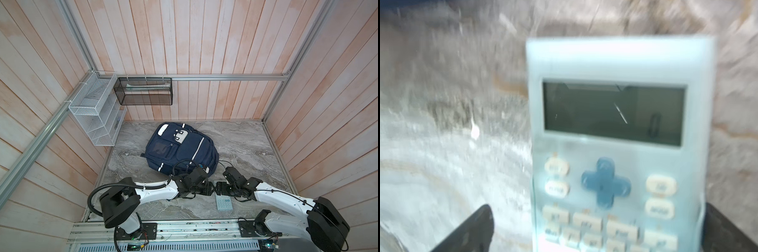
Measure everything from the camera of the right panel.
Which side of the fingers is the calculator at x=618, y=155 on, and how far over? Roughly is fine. It's 1 cm right.
